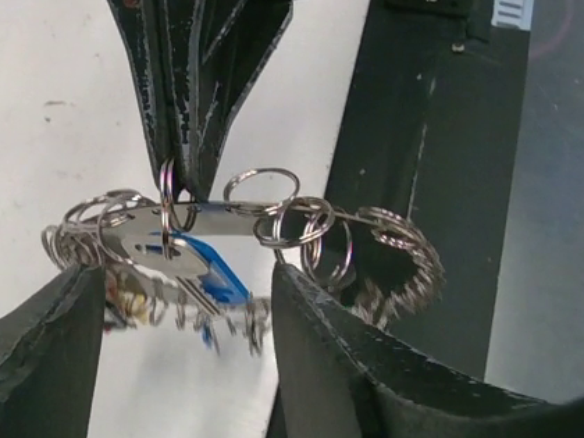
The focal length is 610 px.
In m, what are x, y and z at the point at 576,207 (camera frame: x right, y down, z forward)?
(0.196, -0.008, 0.459)

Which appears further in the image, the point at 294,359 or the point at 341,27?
the point at 341,27

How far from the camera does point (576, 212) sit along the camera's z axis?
458mm

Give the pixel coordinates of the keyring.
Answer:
(289, 221)

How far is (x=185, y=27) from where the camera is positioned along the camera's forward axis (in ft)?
0.47

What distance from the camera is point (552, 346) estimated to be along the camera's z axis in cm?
42.6

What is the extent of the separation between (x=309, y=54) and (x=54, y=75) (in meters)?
0.21

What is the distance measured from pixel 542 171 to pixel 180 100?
14.85 inches

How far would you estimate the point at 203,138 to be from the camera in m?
0.17

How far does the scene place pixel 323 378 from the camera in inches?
3.73

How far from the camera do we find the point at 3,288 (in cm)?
42.0

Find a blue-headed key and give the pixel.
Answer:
[221,281]

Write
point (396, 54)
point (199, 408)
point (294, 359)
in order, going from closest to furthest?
point (294, 359) < point (199, 408) < point (396, 54)

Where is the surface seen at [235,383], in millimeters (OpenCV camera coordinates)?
(-39, 110, 407)

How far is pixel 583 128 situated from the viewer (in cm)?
48.0

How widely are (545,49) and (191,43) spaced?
425 mm

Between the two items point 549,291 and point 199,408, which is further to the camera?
point 549,291

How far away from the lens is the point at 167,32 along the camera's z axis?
143 mm
